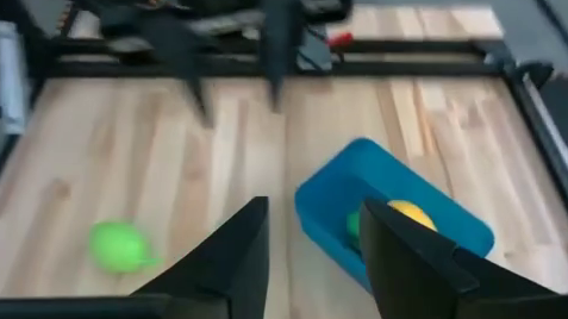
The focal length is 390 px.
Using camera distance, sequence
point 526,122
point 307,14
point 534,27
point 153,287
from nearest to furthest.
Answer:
point 153,287 → point 307,14 → point 526,122 → point 534,27

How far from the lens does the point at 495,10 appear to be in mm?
2137

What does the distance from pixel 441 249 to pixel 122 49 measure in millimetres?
283

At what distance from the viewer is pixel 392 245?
0.292 feet

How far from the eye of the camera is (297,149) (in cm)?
53.6

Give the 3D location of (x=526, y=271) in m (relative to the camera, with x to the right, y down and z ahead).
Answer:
(0.279, 0.129, 0.442)

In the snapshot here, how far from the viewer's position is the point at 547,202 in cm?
49.0

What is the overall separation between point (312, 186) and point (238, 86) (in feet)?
0.81

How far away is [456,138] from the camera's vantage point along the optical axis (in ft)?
1.80

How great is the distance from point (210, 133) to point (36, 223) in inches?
9.44

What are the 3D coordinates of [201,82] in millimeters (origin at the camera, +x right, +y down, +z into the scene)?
(-56, -53, 264)

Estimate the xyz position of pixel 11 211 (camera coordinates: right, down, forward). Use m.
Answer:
(-0.336, 0.064, 0.479)

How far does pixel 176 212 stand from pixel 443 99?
424mm

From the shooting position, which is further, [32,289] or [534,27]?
[534,27]

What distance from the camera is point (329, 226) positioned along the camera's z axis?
46.9 centimetres

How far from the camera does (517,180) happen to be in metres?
0.51

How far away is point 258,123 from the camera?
56.2 centimetres

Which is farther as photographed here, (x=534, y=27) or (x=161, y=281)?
(x=534, y=27)

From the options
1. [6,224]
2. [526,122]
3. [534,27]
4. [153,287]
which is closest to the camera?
[153,287]

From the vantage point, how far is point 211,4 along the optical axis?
27.3cm

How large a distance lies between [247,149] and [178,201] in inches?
4.55

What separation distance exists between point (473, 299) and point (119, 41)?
0.29 metres
